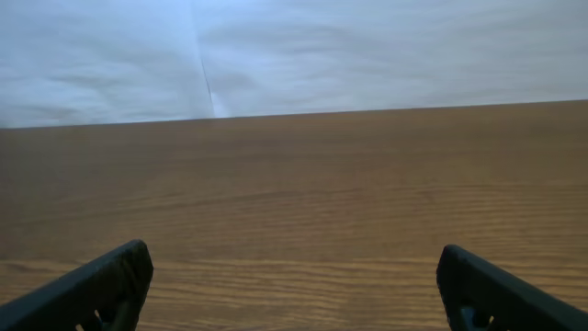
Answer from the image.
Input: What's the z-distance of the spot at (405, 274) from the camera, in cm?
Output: 30.5 cm.
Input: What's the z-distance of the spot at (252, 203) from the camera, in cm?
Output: 41.7 cm.
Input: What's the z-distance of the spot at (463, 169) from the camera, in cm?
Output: 44.3 cm.
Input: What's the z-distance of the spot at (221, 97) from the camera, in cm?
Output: 63.6 cm.
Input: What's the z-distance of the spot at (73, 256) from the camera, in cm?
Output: 36.0 cm.
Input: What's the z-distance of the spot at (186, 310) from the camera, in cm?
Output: 28.9 cm.
